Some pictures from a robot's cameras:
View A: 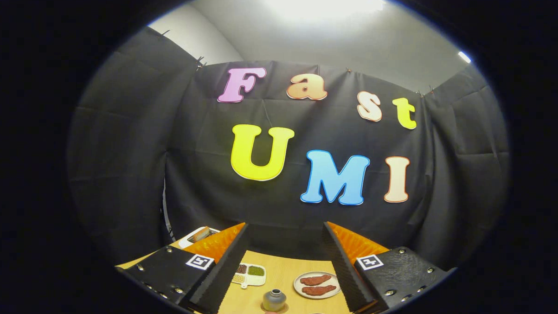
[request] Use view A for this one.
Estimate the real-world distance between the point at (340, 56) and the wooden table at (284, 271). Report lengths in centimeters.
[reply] 195.0 cm
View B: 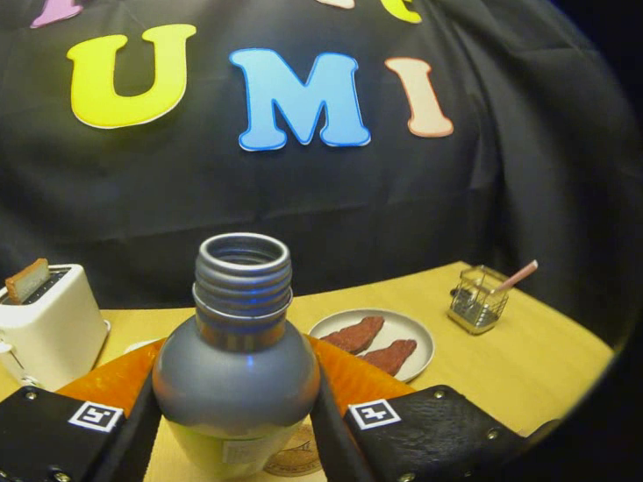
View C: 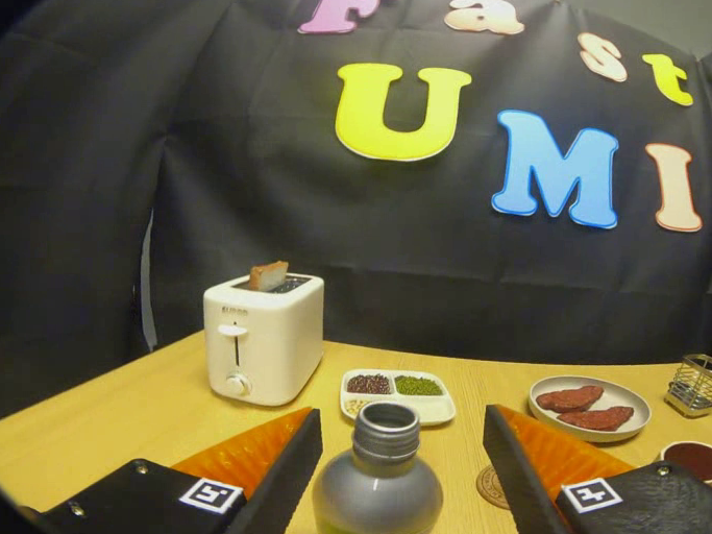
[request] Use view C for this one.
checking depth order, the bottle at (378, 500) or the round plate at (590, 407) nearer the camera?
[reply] the bottle
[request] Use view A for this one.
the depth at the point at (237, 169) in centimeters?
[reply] 71.9 cm
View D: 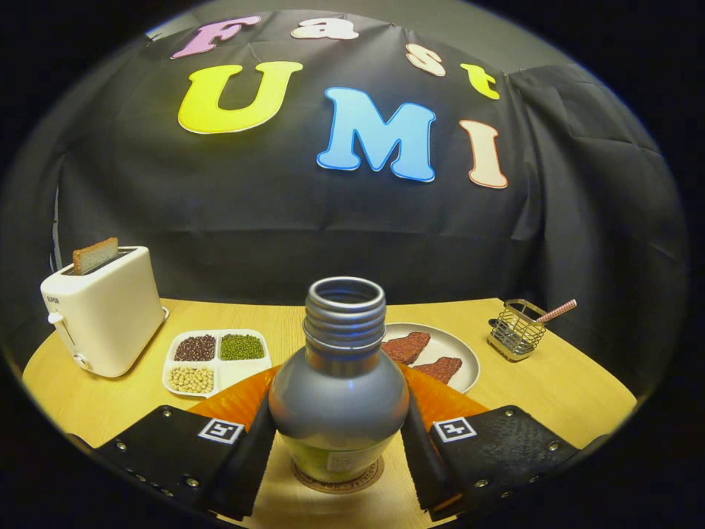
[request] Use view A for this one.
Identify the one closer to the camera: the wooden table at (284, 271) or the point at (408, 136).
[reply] the wooden table at (284, 271)
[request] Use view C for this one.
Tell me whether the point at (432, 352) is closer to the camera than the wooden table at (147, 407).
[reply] no
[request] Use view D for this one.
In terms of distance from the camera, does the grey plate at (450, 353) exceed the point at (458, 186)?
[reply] no
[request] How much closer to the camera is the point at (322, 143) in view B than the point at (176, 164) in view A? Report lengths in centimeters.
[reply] 14.9 cm
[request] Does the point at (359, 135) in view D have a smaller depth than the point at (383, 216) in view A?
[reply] yes
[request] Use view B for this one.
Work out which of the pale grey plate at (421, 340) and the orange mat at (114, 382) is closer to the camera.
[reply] the orange mat
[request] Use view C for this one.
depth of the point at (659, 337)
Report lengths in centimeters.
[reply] 59.7 cm
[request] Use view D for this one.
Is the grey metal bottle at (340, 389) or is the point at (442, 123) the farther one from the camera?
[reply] the point at (442, 123)
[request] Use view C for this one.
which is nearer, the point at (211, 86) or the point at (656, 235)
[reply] the point at (656, 235)
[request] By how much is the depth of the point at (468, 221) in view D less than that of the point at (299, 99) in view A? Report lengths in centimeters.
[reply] 11.7 cm
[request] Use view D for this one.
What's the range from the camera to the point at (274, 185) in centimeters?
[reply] 47.5 cm
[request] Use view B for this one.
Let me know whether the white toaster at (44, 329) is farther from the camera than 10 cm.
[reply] yes
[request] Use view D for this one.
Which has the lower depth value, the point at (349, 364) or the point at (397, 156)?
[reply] the point at (349, 364)
